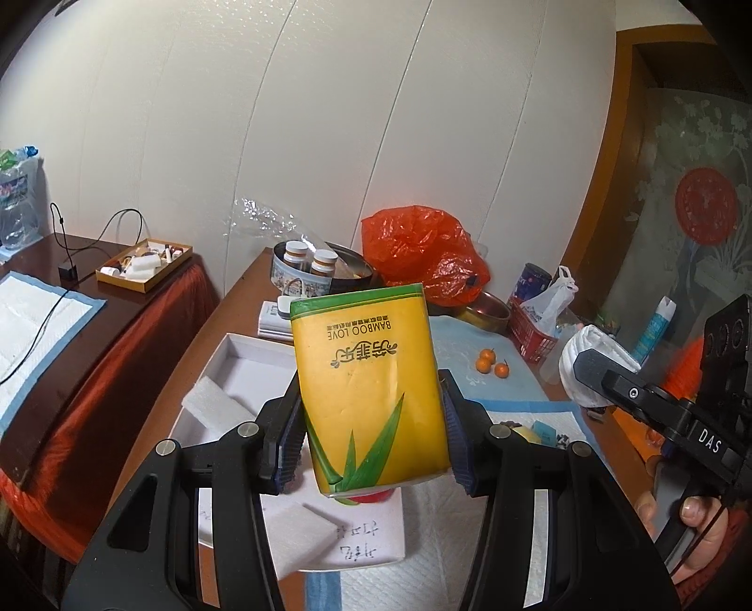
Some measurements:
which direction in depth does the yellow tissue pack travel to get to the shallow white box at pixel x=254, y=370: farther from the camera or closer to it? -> farther
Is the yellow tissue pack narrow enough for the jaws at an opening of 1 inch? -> Nope
